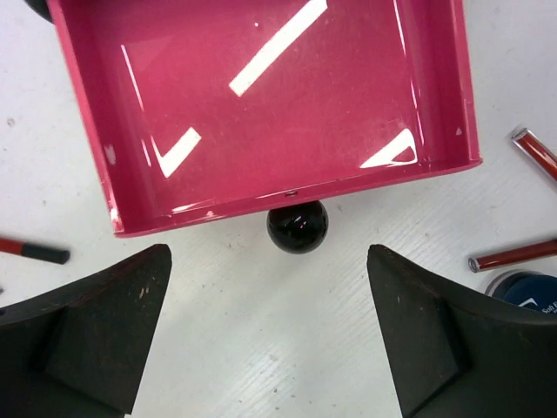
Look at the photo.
The spot at (196,344) and the round black knob seen at (297,226): which is further from the camera? Reply in plain English. Answer: The spot at (196,344), by depth.
How far is the spot at (201,53) from me, looking through this camera? A rough figure will do. Reply in plain English. Answer: About 17 centimetres from the camera.
What's the camera's distance to the spot at (101,298)? A rough figure will do. Reply in plain English. Answer: 9 centimetres from the camera.
What distance is the spot at (174,150) from the camera at? A rough figure will do. Reply in plain English. Answer: 18 centimetres from the camera.
What distance is the spot at (396,375) from the camera at? A rough figure will do. Reply in plain English. Answer: 11 centimetres from the camera.
